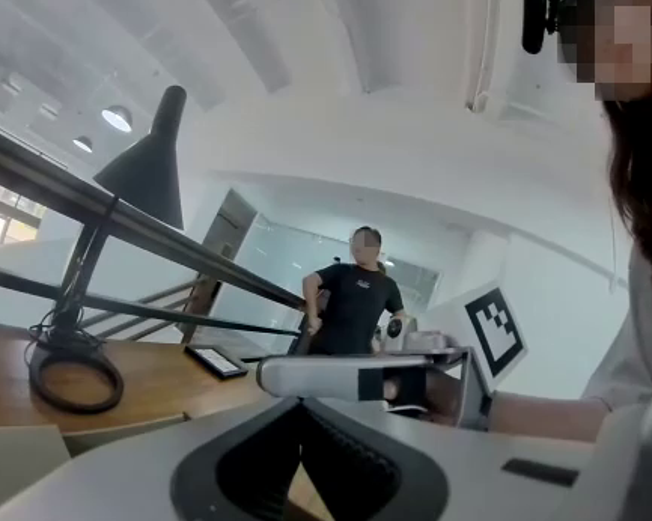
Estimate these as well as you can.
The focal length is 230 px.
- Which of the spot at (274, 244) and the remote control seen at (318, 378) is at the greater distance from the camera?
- The spot at (274, 244) is further.
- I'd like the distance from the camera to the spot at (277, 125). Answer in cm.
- Roughly 273.1 centimeters from the viewpoint.
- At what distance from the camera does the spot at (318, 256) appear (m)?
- I'd say 4.046 meters.
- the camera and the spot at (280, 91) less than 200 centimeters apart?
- no
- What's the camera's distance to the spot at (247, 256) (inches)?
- 168.1 inches.
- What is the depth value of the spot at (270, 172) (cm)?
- Looks like 247.7 centimeters.
